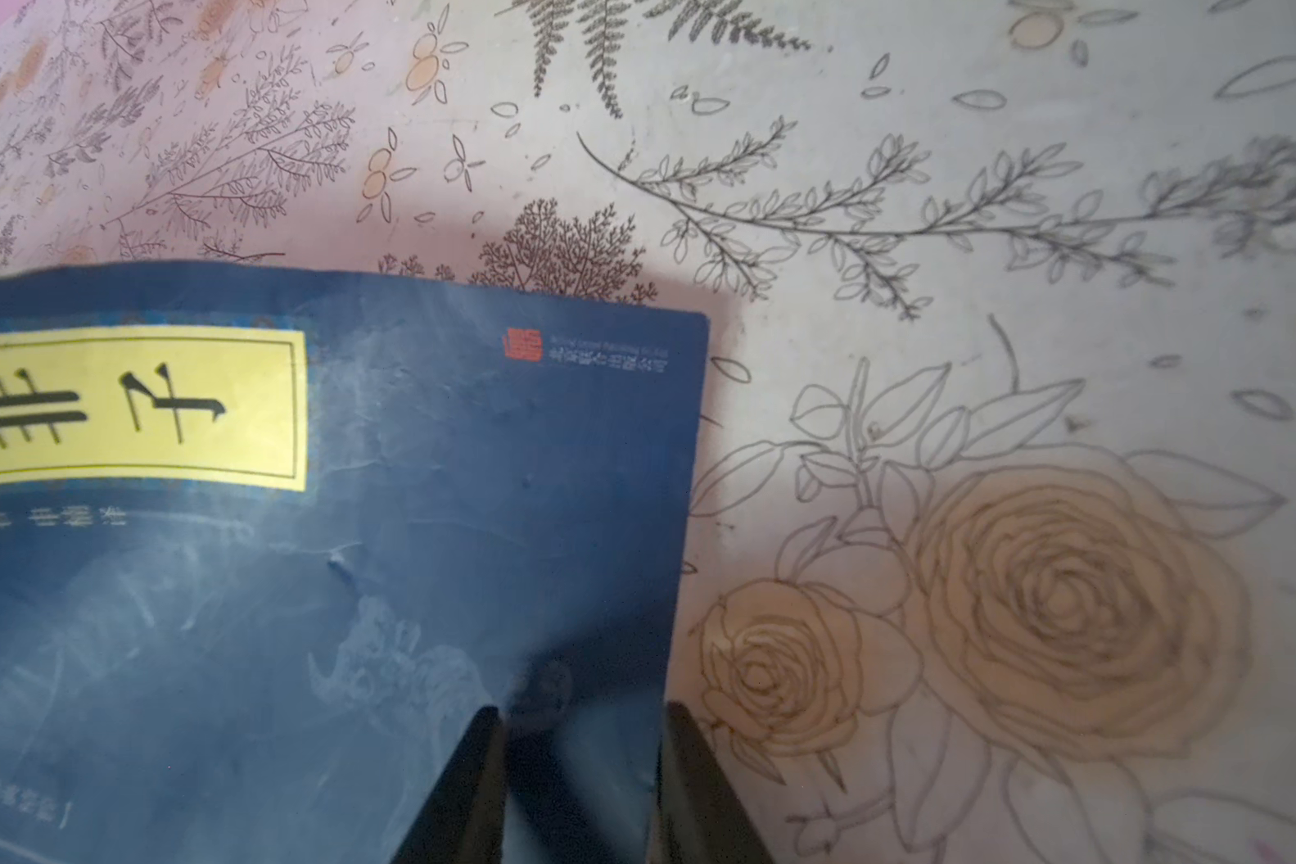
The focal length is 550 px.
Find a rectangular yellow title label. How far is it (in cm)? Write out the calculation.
Location: (178, 403)
Edge pixels: (50, 331), (57, 478)
Span in pixels = √((57 − 50)² + (478 − 331)²) = 147 px
Physical span ≈ 2.9 cm
Distance from the camera = focal length × physical span / span in pixels = 550 × 2.9 / 147 = 10.9 cm
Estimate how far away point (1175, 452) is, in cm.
7.8
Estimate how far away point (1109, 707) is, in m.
0.075
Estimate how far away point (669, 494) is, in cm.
10.7
